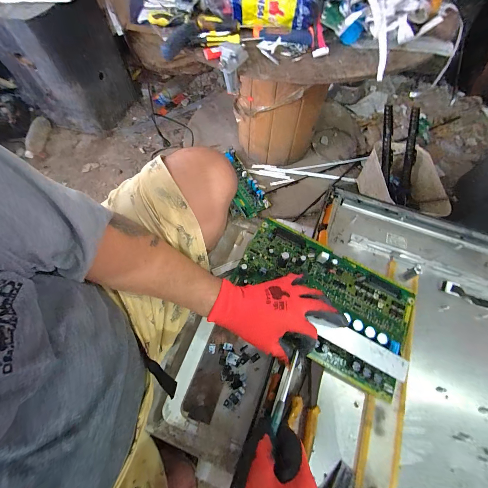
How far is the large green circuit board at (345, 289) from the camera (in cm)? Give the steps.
Endpoints: (237, 264), (403, 350)
Physical span ~ 31.0 cm
Apparent span = sqrt((403 - 237)**2 + (350 - 264)**2) = 187 px
Focal length ~ 250 px
Distance from the camera = focal length * physical span / apparent span = 250 * 31.0 / 187 = 41.4 cm
